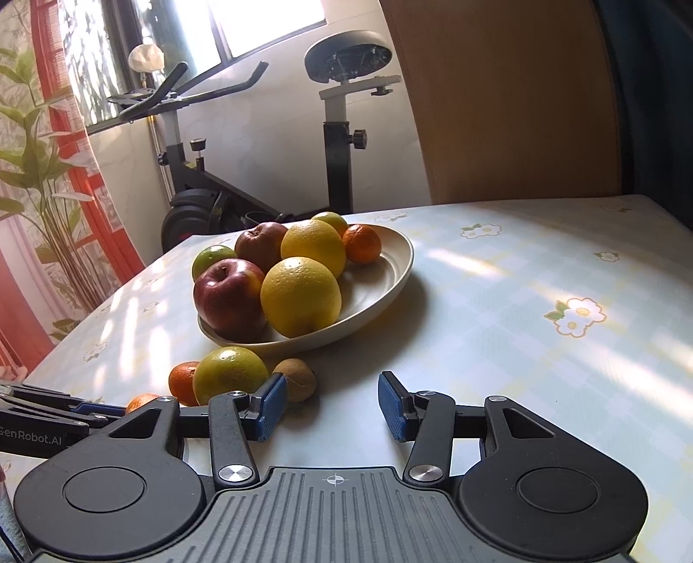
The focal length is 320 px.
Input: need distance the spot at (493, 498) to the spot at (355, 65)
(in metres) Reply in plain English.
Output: The direct distance between the spot at (493, 498) and the spot at (355, 65) works out to 0.804 metres.
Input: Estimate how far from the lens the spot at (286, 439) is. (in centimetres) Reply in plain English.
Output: The depth of the spot at (286, 439) is 16.8 centimetres.
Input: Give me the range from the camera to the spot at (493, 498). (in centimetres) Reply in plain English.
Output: In this image, the depth of the spot at (493, 498) is roughly 4.5 centimetres.
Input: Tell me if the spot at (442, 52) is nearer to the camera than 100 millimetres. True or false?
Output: False
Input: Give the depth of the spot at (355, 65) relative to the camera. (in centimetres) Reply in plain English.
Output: Looking through the camera, the spot at (355, 65) is about 59.9 centimetres away.
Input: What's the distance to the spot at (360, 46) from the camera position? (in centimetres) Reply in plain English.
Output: The spot at (360, 46) is at a depth of 52.1 centimetres.
